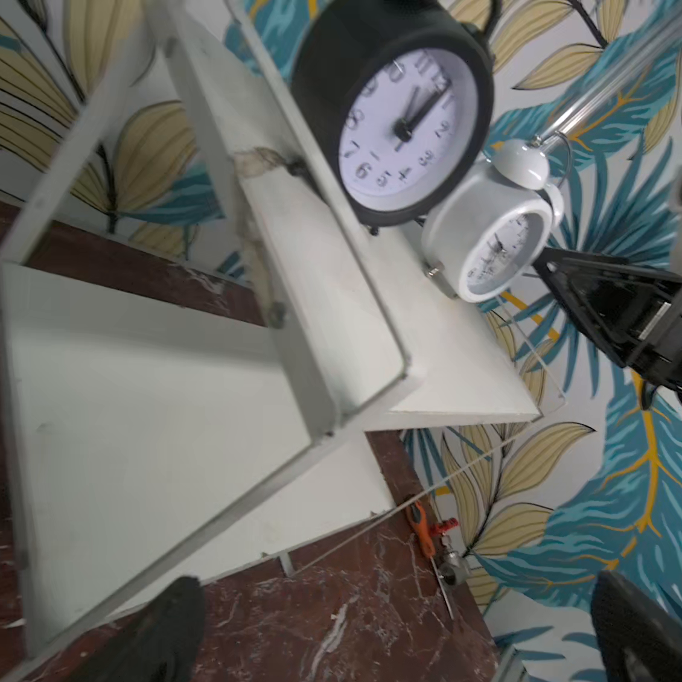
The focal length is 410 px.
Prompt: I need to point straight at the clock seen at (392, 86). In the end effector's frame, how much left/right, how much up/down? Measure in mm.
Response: 2 mm left / 107 mm up

